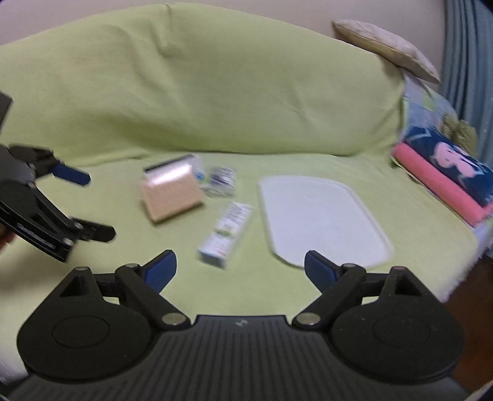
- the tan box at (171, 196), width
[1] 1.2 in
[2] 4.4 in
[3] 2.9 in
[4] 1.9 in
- [2] 4.4 in
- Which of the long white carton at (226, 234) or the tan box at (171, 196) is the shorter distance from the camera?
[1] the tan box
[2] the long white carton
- [2] the long white carton
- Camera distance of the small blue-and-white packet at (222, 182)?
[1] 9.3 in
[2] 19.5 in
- [2] 19.5 in
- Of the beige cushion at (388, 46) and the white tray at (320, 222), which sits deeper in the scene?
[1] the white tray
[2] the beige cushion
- [2] the beige cushion
